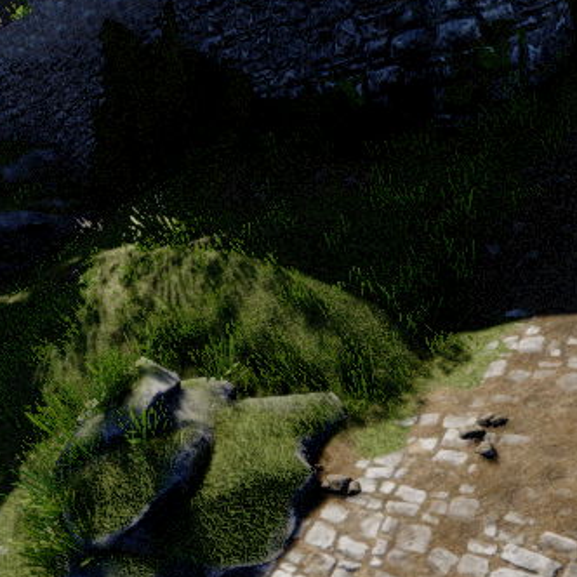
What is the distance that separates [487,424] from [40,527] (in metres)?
5.48

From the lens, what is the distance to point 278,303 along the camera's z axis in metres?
10.2

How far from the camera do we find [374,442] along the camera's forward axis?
7.21 metres

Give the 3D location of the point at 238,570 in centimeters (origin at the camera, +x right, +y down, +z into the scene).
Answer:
(-55, 318, 581)

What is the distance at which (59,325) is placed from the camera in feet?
40.7

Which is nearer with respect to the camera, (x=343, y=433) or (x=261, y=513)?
(x=261, y=513)

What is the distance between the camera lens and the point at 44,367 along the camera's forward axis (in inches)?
445

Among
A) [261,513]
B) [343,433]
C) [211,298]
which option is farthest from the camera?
[211,298]

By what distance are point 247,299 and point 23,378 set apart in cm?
532

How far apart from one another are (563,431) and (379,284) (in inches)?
167

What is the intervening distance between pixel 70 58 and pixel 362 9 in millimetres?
10591

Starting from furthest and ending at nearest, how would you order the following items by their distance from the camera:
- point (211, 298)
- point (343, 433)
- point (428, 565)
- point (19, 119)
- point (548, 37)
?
point (19, 119) > point (548, 37) > point (211, 298) > point (343, 433) > point (428, 565)

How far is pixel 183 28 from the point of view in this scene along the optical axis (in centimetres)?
1652

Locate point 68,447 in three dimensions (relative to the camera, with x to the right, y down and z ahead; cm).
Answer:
(-288, 209, 678)

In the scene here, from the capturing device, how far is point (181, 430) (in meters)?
7.14

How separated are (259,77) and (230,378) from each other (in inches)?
368

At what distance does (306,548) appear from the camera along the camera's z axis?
19.3 ft

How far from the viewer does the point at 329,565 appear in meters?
5.63

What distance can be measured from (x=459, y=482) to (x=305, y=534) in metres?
1.80

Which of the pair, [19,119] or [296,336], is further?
[19,119]

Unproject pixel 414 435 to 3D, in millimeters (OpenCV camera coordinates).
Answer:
(1571, 1899, 7048)

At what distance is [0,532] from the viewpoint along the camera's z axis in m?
7.35

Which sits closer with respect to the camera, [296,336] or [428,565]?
[428,565]
